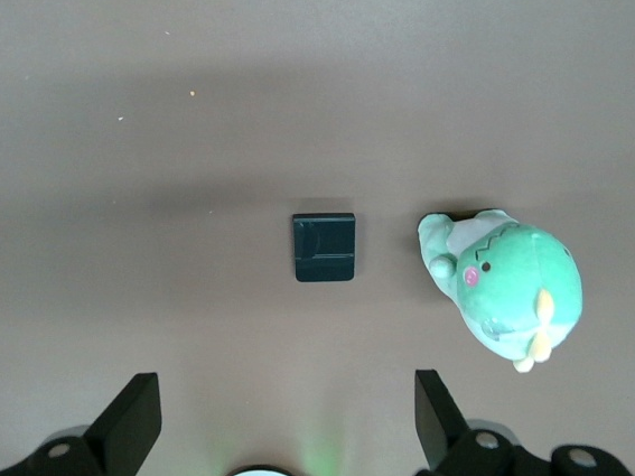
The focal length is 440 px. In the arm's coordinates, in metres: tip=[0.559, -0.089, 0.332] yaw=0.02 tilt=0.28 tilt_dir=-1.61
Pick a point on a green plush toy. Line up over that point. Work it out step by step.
Green plush toy: at (510, 288)
Where the gripper would land: (307, 157)
Offset right in the picture ~ 0.166 m
Offset up in the picture ~ -0.068 m
Picture right, in the arm's axes = (cos(yaw), sin(yaw)) = (cos(0.02), sin(0.02)) = (1.000, 0.020)
Picture up, in the arm's axes = (-sin(yaw), cos(yaw)) = (-0.020, 1.000)
Move = offset right * picture right + offset up * picture up = 0.166 * (1.000, 0.020) + (-0.068) * (-0.020, 1.000) = (0.167, -0.065) m
Target = tip + move = (0.559, -0.089) + (0.167, -0.065) = (0.726, -0.154) m
Distance to move = sqrt(0.167**2 + (-0.065)**2) = 0.179 m
Lined up before the move (within 0.02 m)? 0.179 >= 0.02, so no
